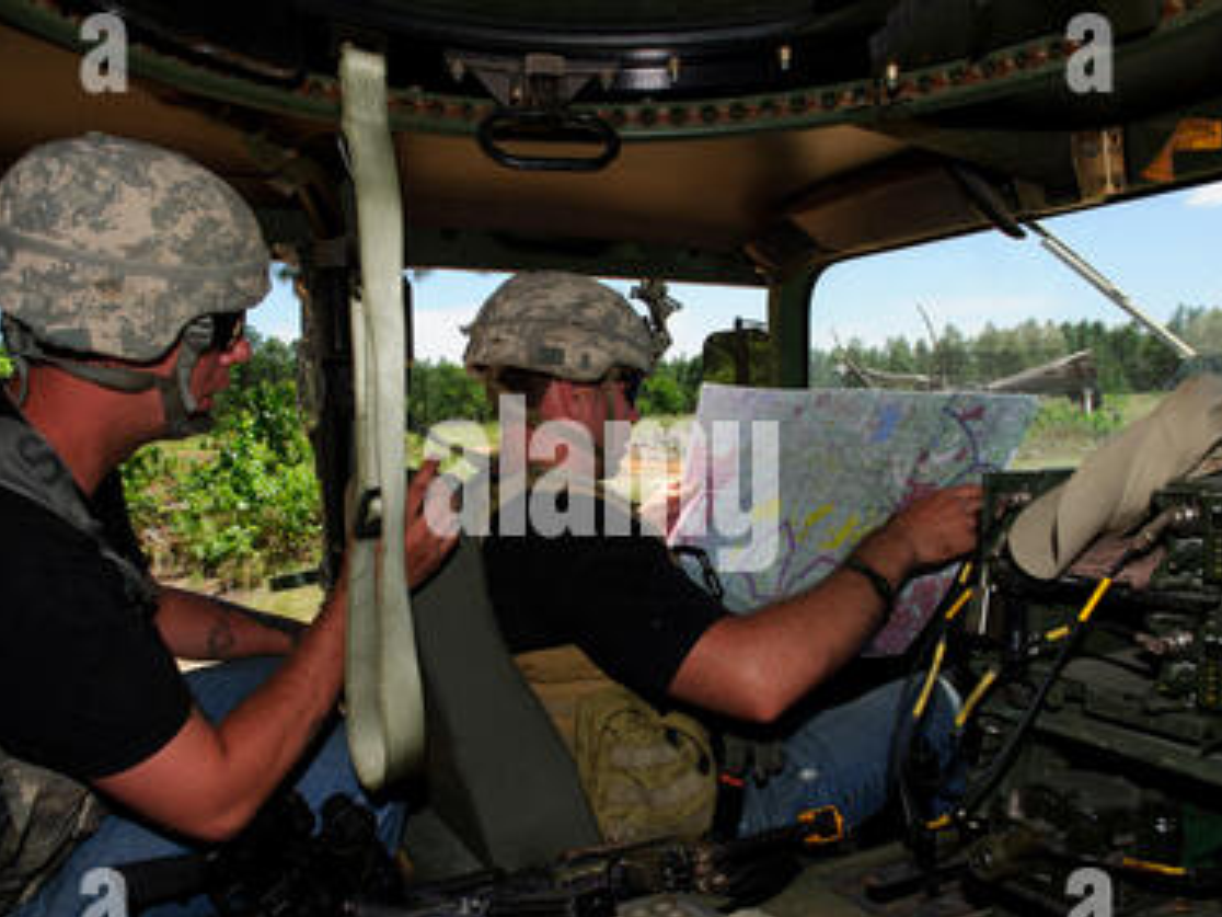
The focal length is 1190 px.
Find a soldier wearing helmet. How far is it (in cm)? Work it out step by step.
Pixel: (671, 609)
Edges: (481, 313), (882, 800)
Apparent size = sqrt((882 - 481)**2 + (800 - 313)**2) = 631 px
Physical size ~ 77.1 cm
Distance from the camera = focal length * physical size / apparent size = 1190 * 77.1 / 631 = 145.4 cm
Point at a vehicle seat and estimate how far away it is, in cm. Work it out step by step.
Pixel: (487, 734)
Edges: (458, 543), (520, 866)
Apparent size = sqrt((520 - 458)**2 + (866 - 543)**2) = 329 px
Physical size ~ 37.4 cm
Distance from the camera = focal length * physical size / apparent size = 1190 * 37.4 / 329 = 135.3 cm
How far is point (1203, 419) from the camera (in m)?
1.092
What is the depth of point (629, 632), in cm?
141.6
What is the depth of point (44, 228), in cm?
125.7
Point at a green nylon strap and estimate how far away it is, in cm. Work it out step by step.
Pixel: (379, 455)
Edges: (372, 54), (385, 783)
Apparent size = sqrt((385 - 372)**2 + (783 - 54)**2) = 729 px
Physical size ~ 65.5 cm
Distance from the camera = focal length * physical size / apparent size = 1190 * 65.5 / 729 = 106.9 cm
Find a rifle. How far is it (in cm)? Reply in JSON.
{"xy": [504, 902], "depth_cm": 121.3}
